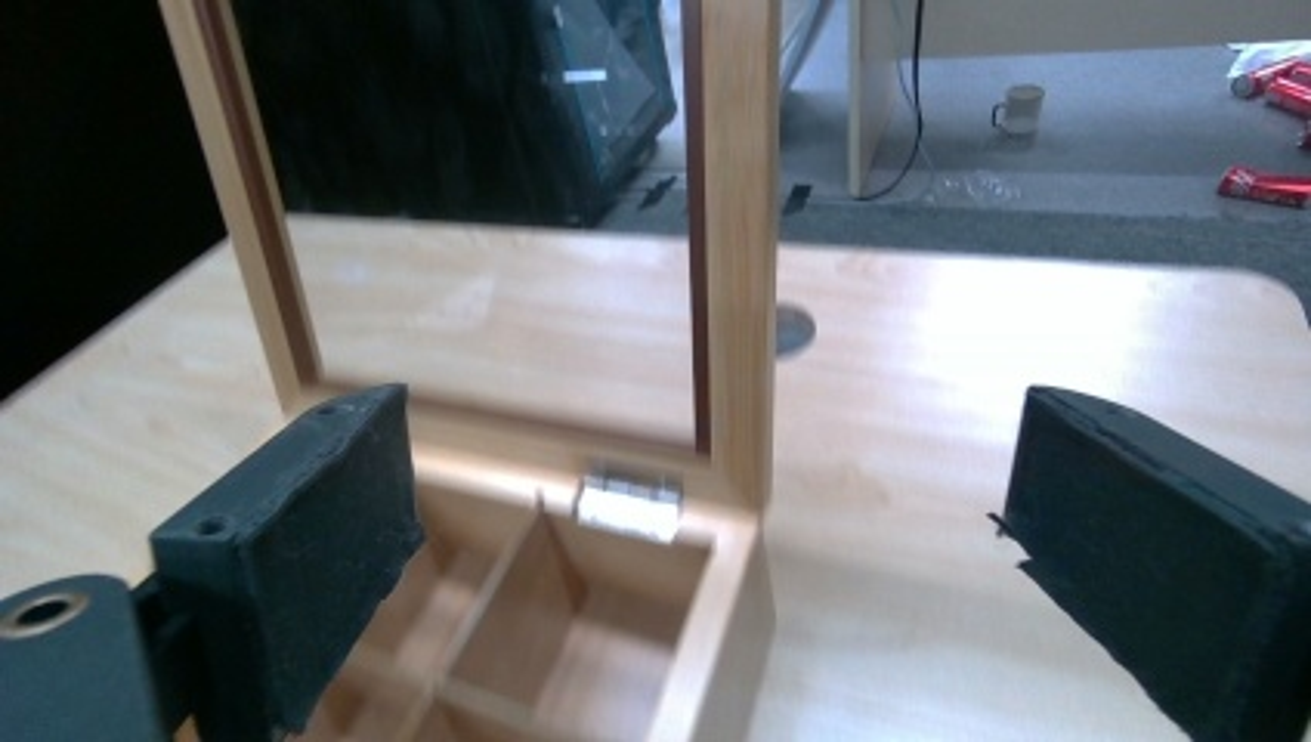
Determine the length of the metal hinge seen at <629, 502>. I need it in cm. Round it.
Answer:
About 4 centimetres
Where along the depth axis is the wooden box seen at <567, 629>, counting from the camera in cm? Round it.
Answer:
About 28 centimetres
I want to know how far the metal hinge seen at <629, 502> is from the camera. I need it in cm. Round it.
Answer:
About 24 centimetres
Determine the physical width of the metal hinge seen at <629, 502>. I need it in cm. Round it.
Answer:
About 2 centimetres
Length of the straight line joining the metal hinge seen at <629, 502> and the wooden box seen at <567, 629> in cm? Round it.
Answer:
About 8 centimetres
